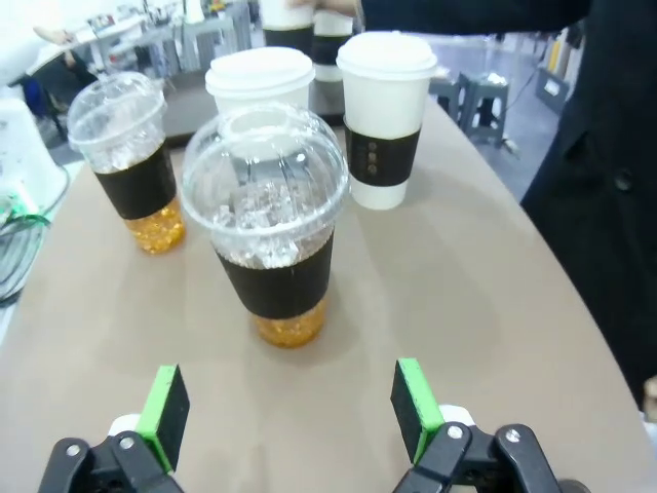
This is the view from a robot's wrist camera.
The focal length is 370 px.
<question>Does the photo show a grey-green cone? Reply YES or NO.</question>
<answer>NO.</answer>
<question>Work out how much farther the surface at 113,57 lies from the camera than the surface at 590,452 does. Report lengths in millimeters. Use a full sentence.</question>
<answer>Relative to the camera, the surface at 113,57 is deeper than the surface at 590,452 by 1929 millimeters.</answer>
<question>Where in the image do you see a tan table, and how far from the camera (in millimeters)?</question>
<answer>463,299, 313 millimeters</answer>
